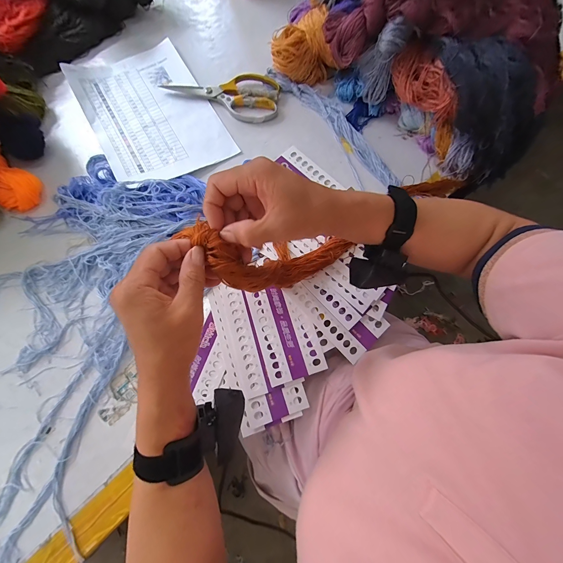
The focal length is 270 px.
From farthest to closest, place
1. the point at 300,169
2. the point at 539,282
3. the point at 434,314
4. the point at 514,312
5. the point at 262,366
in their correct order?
the point at 434,314 > the point at 300,169 > the point at 262,366 > the point at 514,312 > the point at 539,282

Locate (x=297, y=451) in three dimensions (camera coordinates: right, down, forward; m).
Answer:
(0.025, 0.260, 0.410)

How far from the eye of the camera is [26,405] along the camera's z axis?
36.7 cm

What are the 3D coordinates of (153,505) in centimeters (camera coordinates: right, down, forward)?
(-10.3, 18.0, 21.5)

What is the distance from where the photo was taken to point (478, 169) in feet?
1.513

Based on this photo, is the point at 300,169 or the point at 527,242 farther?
the point at 300,169

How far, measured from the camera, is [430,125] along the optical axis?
467mm

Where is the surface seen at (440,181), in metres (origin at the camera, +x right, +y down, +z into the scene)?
(0.275, -0.173, 0.462)

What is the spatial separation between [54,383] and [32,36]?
1.996ft

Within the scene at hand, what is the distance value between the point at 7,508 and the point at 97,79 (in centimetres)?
68.8

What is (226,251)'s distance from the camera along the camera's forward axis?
244 mm

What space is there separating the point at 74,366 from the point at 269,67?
607mm

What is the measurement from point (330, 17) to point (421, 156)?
0.875 feet

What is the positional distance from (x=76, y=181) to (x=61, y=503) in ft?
1.507

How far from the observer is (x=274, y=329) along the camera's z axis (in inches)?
15.65

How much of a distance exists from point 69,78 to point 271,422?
676mm

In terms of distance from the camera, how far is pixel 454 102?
0.405m

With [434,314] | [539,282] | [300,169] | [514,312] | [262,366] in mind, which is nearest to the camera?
[539,282]

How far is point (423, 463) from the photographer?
17.8 centimetres

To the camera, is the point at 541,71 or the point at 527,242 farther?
the point at 541,71

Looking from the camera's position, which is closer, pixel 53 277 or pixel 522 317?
pixel 522 317

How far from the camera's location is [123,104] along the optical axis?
0.502m

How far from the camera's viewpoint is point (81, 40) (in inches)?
20.45
